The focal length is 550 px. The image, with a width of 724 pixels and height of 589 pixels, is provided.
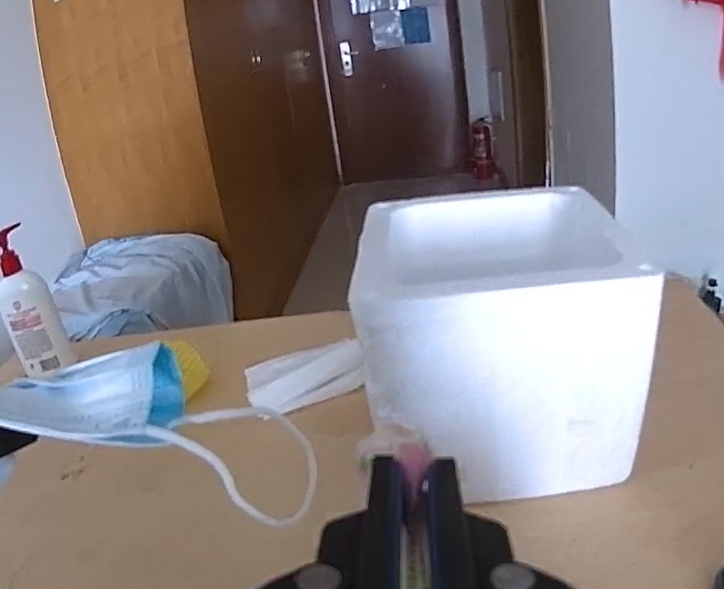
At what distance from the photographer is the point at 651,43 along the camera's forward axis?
1281mm

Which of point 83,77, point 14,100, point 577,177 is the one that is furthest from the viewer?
point 577,177

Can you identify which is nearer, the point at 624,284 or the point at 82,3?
the point at 624,284

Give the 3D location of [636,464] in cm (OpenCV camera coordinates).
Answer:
(19.3, 11.9, 33.6)

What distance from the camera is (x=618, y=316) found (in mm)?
266

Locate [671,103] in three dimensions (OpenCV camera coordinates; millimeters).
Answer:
(893, -584, 1349)

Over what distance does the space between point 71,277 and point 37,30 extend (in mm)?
882

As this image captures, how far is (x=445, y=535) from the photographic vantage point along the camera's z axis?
0.08m

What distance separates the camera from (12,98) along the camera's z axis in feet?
4.61

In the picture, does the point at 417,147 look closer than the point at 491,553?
No

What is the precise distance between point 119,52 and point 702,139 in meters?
1.85

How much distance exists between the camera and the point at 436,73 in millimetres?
3747

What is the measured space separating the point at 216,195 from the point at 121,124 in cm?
42.0

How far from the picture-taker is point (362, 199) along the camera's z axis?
12.186 feet

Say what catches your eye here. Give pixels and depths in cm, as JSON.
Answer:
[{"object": "foam box", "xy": [509, 369], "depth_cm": 28.5}]

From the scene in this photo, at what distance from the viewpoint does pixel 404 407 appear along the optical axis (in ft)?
0.99

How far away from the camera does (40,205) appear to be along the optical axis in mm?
1568

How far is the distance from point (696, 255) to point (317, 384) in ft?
5.16
